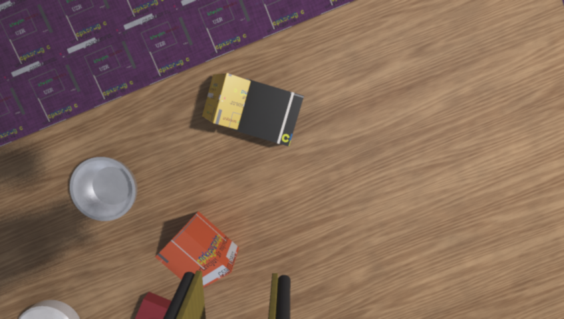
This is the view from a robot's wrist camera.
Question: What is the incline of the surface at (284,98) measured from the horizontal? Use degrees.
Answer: 0°

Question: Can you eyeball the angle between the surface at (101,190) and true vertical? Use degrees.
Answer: 90°

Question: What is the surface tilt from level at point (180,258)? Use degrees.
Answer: 39°

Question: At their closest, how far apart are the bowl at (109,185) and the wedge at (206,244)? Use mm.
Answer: 72 millimeters

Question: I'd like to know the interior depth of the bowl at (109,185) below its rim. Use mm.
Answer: 25 millimeters

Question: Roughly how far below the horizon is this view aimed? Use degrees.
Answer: 83°

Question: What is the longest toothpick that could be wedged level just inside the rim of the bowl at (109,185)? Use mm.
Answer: 82 millimeters

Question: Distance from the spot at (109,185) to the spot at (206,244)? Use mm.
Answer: 177 millimeters

